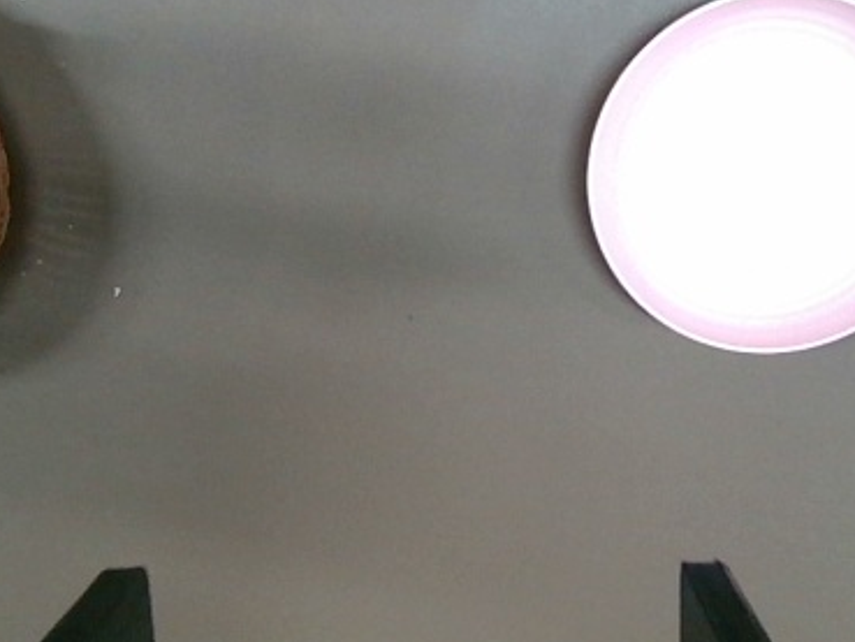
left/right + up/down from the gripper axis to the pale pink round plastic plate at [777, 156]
right by 17.8 centimeters and up by 7.5 centimeters
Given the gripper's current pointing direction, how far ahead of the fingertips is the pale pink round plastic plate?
roughly 33.3 centimeters
